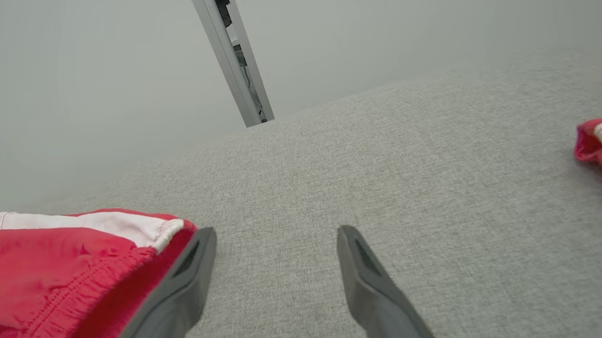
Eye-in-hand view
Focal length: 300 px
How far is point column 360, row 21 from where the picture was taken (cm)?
59.0 cm
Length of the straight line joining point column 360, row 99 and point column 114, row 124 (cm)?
55.0 cm
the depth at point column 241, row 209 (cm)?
21.5 cm
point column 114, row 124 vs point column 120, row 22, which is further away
point column 114, row 124
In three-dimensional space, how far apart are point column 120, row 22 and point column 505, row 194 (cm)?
64.3 cm
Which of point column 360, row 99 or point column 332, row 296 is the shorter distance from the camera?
point column 332, row 296
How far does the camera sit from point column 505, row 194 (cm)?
17.2 cm
